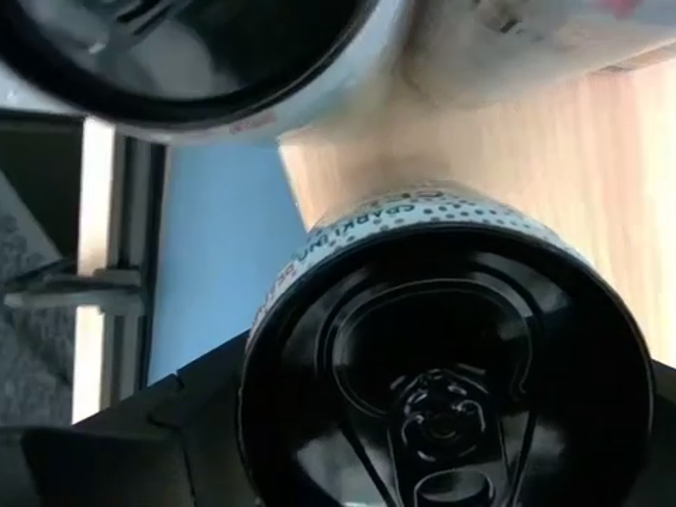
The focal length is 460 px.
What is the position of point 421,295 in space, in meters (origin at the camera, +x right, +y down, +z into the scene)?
(0.013, 0.006, 0.069)

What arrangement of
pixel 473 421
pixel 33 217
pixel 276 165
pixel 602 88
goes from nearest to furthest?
pixel 473 421 < pixel 602 88 < pixel 276 165 < pixel 33 217

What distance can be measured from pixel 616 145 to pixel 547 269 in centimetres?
17.2

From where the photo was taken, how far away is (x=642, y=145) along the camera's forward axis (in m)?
0.197

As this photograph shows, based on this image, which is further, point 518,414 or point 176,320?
point 176,320

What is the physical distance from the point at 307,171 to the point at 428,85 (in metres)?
0.067

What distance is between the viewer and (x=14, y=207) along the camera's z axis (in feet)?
1.869

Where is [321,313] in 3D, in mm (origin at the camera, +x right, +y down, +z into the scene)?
(-2, 9, 72)

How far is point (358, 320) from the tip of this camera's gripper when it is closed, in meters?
0.041

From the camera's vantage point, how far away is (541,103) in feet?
0.652

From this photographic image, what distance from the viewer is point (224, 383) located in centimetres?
7.4

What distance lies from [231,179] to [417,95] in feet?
0.379

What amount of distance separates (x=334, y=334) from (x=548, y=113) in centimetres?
17.6

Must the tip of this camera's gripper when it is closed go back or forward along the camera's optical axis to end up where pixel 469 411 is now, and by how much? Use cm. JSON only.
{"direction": "back", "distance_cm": 4.1}

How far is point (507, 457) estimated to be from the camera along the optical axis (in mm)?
70

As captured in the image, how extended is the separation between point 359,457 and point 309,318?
0.95 inches

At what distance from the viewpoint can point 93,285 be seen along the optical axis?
249mm

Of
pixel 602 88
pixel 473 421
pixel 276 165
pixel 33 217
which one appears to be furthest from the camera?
pixel 33 217

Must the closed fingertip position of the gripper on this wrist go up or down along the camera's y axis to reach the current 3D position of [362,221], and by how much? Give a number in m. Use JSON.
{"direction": "up", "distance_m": 0.025}

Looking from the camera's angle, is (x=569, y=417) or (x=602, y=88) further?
(x=602, y=88)

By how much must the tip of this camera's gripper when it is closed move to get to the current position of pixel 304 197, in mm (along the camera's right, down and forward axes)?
(-33, -46, 111)

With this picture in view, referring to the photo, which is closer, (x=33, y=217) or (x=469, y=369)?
(x=469, y=369)

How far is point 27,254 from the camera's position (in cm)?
57.9

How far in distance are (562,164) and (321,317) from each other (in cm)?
17.6

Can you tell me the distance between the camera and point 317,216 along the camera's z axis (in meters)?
0.220

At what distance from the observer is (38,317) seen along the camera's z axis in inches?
23.36

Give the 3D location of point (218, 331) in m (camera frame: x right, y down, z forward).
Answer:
(-0.071, 0.047, 0.280)
